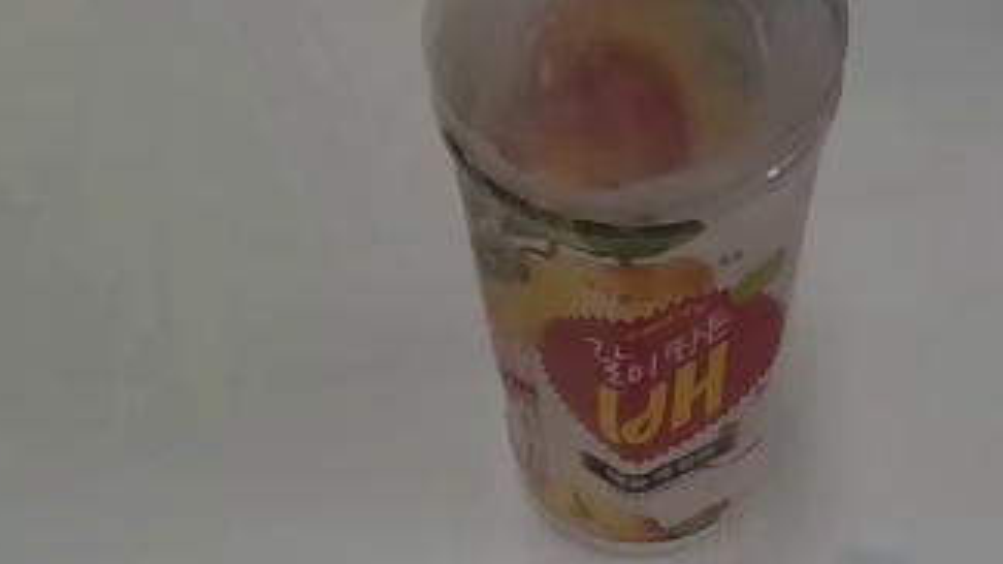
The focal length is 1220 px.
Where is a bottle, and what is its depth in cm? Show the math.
Pixel: (639, 69)
Edge pixels: (429, 15), (836, 96)
Span in the image = √((836 − 429)² + (96 − 15)²) = 415 px
True span ≈ 6.4 cm
Depth = focal length × true span / span in the image = 1220 × 6.4 / 415 = 18.8 cm
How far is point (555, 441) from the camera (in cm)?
26.7
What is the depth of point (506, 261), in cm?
21.3
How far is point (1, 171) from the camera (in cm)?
38.3
